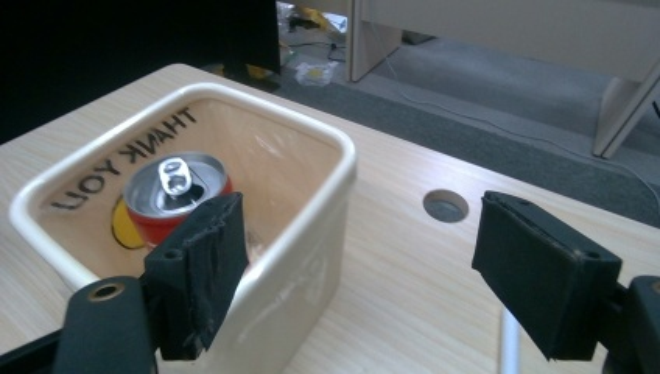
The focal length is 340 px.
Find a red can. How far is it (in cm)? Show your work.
Position in the image: (184, 178)
Edges: (132, 219), (214, 159)
Size in the image = sqrt((214 - 132)^2 + (219 - 159)^2) = 102 px
Real size ≈ 5.4 cm
Distance = focal length * real size / size in the image = 340 * 5.4 / 102 = 18.0 cm
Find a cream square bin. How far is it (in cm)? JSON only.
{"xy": [287, 156], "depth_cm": 26.5}
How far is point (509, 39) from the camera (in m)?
1.383
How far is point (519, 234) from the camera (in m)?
0.080
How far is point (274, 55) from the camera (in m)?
1.610
